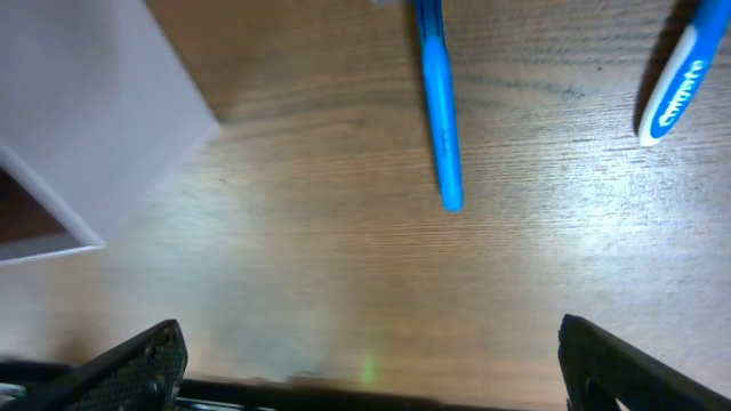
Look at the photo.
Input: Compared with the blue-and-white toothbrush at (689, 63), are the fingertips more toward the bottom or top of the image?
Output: bottom
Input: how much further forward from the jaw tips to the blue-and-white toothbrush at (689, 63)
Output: 6.9 centimeters
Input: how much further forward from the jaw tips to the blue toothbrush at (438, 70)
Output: 8.2 centimeters
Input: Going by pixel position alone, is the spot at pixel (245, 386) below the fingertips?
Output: yes
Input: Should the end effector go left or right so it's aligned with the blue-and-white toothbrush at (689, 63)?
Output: right
